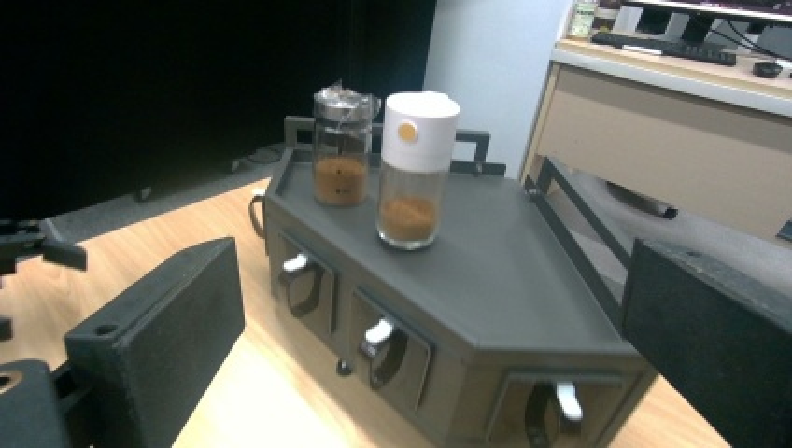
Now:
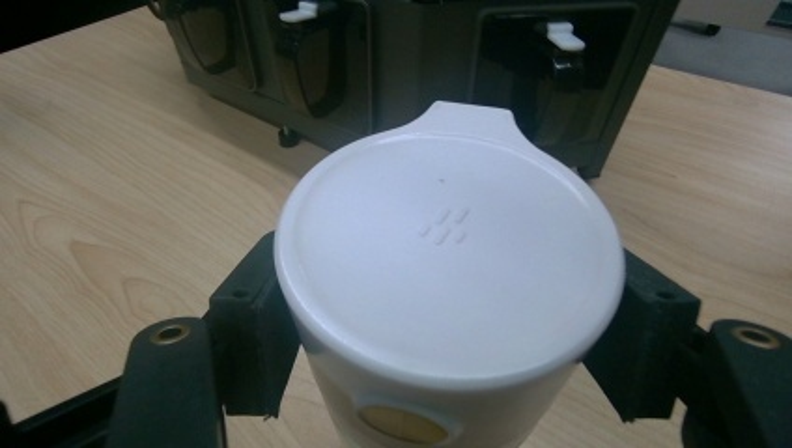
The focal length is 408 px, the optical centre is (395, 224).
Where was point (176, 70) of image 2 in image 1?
[260, 265]
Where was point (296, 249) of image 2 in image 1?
out of view
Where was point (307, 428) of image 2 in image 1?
out of view
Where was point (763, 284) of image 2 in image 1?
out of view
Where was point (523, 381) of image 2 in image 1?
out of view
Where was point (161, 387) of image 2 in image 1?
on the gripper
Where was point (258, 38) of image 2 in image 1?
[340, 308]
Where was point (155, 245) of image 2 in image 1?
out of view
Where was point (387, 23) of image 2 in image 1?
[441, 364]
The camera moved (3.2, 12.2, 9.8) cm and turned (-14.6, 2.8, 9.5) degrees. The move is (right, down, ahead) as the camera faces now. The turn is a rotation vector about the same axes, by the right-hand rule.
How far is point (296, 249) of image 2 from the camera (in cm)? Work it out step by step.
Same point in image 1: out of view, so can't triangulate
Depth by eye ≈ 6.7 cm
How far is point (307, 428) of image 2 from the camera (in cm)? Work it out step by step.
Same point in image 1: out of view, so can't triangulate
Depth by eye ≈ 19.8 cm
